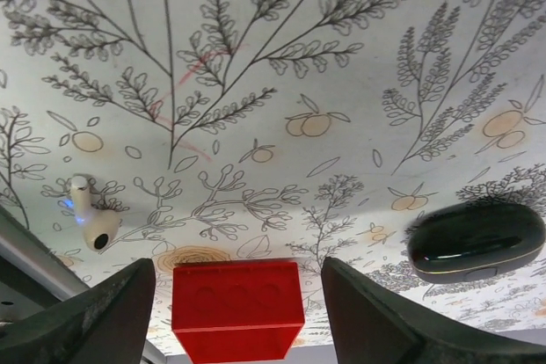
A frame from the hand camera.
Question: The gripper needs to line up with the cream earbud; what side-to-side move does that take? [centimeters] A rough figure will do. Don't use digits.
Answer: Left by five centimetres

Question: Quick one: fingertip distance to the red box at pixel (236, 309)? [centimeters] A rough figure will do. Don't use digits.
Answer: Five centimetres

